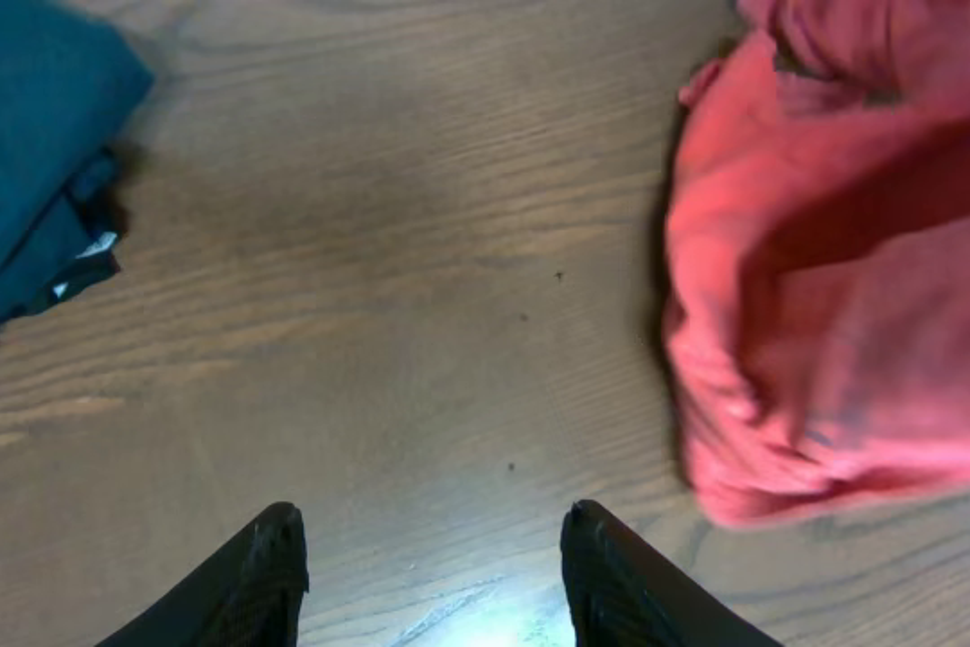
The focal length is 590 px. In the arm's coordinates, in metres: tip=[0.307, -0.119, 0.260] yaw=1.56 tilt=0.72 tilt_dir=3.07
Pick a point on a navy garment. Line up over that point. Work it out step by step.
Navy garment: at (2, 83)
Going straight down, the gripper lands at: (408, 493)
Gap right in the image: about -0.224 m
Gap up in the image: about 0.212 m
Image right, in the arm's axes = (cos(yaw), sin(yaw)) = (cos(1.56), sin(1.56)) = (0.011, 1.000)
Image up, in the arm's axes = (-sin(yaw), cos(yaw)) = (-1.000, 0.011)
Move = gap right * image right + gap up * image up = -0.224 * (0.011, 1.000) + 0.212 * (-1.000, 0.011) = (-0.214, -0.222) m
Goal = tip + move = (0.307, -0.119) + (-0.214, -0.222) = (0.093, -0.341) m
Distance to move = sqrt((-0.214)^2 + (-0.222)^2) = 0.308 m
Lined up before the move (within 0.02 m)? 0.308 >= 0.02, so no
